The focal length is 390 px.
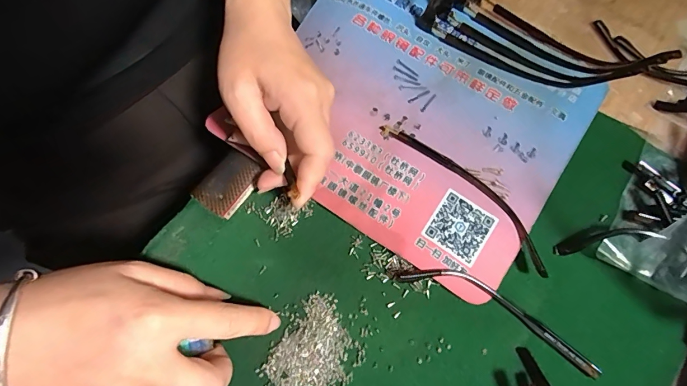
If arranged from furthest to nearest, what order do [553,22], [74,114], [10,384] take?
1. [74,114]
2. [553,22]
3. [10,384]

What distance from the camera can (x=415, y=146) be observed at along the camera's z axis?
27.4cm

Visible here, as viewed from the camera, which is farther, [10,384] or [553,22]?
[553,22]

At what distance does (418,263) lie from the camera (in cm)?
24.9

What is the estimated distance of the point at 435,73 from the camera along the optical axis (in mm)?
293

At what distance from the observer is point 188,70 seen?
0.358 metres

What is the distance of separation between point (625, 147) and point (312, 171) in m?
0.226

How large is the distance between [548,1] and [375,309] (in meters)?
0.281

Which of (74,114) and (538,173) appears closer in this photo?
(538,173)

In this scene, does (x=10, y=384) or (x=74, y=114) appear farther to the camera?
(x=74, y=114)

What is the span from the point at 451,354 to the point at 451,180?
0.113 metres

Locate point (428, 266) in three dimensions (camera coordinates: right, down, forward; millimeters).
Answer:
(55, 48, 248)

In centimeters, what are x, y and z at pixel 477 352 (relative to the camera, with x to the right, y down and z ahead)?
(8.5, 10.0, 24.0)

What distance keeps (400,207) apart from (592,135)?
15.3 centimetres

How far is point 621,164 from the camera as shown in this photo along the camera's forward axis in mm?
267

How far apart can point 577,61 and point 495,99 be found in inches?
2.77

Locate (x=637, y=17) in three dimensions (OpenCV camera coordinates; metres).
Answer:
(0.237, -0.142, 0.297)

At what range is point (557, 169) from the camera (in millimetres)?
267

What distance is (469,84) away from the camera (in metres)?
0.287

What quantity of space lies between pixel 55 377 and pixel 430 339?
7.61 inches

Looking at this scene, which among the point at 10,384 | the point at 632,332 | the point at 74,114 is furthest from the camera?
the point at 74,114

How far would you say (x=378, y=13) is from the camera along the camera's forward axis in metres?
0.308

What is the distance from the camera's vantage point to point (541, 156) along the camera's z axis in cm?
26.9
